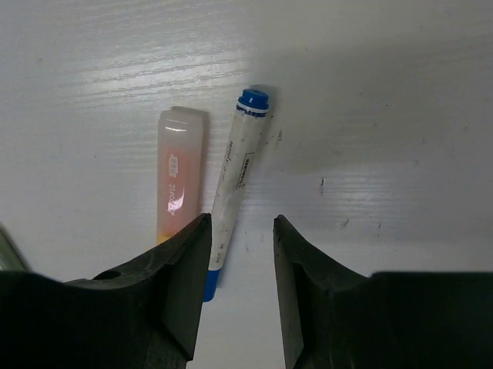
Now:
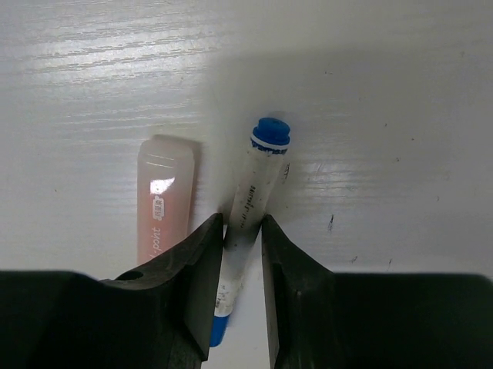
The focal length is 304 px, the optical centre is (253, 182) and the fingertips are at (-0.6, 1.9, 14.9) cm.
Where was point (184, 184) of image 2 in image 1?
[195, 146]
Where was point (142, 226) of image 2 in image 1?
[161, 182]
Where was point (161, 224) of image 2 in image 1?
[175, 181]
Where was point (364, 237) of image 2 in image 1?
[353, 200]
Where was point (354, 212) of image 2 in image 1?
[342, 176]
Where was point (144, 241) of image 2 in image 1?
[162, 196]
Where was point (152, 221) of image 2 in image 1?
[168, 177]
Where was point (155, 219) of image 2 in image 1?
[170, 176]
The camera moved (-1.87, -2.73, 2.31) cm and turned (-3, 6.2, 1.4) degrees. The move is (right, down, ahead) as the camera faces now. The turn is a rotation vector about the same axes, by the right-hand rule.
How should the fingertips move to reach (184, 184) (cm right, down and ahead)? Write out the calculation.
In image 1: (195, 146)
Lens distortion: small
Corrected for the turn = (195, 146) rotated by (3, -6.2, -1.4) degrees = (158, 130)
Shift in y = 130 − 184 = -54 px
Pixels from centre = 130 − 182 = -52 px
Depth = (focal length × move down − pixels from centre × move ahead) ÷ shift = (304 × (-2.73) − (-52) × 2.31) ÷ (-54) = (-829.92 − (-120.12)) ÷ (-54) = -709.8 ÷ (-54) = 13.1 cm
Right of the camera = (x − centre x) × depth ÷ focal length = (184 − 253) × 13.1 ÷ 304 = -3.0 cm
Down from the camera = (y − centre y) × depth ÷ focal length = (184 − 182) × 13.1 ÷ 304 = 0.1 cm
Offset = (right, down, depth) − fingertips = (-3.0, 0.1, 13.1) − (-0.6, 1.9, 14.9) = (-2.4, -1.8, -1.8) cm
If I closed now, would that point be between the fingertips? no
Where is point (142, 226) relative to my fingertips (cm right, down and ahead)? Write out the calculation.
In image 1: (161, 182)
Lens distortion: small
Corrected for the turn = (161, 182) rotated by (3, -6.2, -1.4) degrees = (123, 168)
Shift in y = 168 − 226 = -58 px
Pixels from centre = 168 − 182 = -14 px
Depth = (focal length × move down − pixels from centre × move ahead) ÷ shift = (304 × (-2.73) − (-14) × 2.31) ÷ (-58) = (-829.92 − (-32.34)) ÷ (-58) = -797.58 ÷ (-58) = 13.8 cm
Right of the camera = (x − centre x) × depth ÷ focal length = (142 − 253) × 13.8 ÷ 304 = -5.0 cm
Down from the camera = (y − centre y) × depth ÷ focal length = (226 − 182) × 13.8 ÷ 304 = 2.0 cm
Offset = (right, down, depth) − fingertips = (-5.0, 2.0, 13.8) − (-0.6, 1.9, 14.9) = (-4.4, 0.1, -1.1) cm
If I closed now, would that point be between the fingertips? maybe
